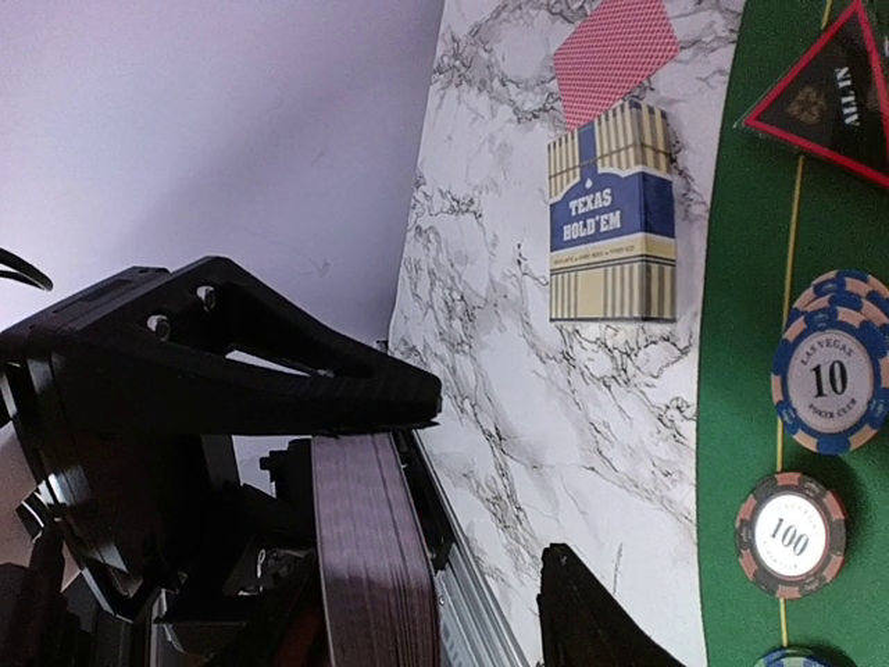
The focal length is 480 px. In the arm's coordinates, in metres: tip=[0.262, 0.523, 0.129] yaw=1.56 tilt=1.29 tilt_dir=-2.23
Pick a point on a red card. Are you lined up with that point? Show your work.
Red card: at (625, 40)
Where the gripper would land, going straight down: (748, 497)
Offset right in the image ≈ -0.027 m
Offset up in the image ≈ 0.202 m
Image right, in the arm's axes = (cos(yaw), sin(yaw)) = (cos(1.56), sin(1.56)) = (0.011, 1.000)
Image up, in the arm's axes = (-sin(yaw), cos(yaw)) = (-1.000, 0.011)
Move = offset right × image right + offset up × image up = -0.027 × (0.011, 1.000) + 0.202 × (-1.000, 0.011) = (-0.202, -0.025) m
Goal = tip + move = (0.262, 0.523) + (-0.202, -0.025) = (0.060, 0.498) m
Length of the move = √((-0.202)² + (-0.025)²) = 0.204 m
Lined up (within 0.02 m)? 0.204 ≥ 0.02, so no
